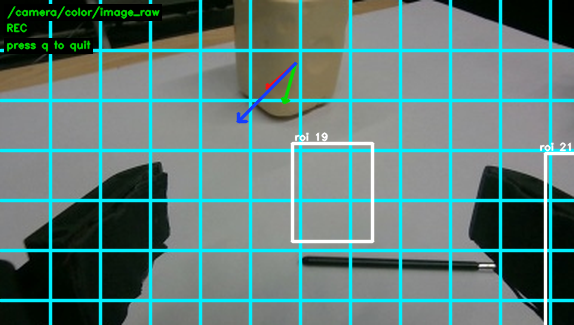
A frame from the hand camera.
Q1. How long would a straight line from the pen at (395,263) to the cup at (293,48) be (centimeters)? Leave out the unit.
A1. 17.8

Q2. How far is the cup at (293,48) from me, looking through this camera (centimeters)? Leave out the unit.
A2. 26.0

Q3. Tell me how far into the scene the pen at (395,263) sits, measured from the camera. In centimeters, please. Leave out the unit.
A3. 20.6

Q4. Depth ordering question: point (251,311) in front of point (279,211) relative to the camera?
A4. Yes.

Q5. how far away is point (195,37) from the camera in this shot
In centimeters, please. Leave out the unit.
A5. 49.5

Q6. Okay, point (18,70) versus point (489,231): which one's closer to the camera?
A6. point (489,231)

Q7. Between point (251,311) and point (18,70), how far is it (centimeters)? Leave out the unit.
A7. 42.5

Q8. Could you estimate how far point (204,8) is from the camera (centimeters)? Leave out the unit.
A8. 214.3

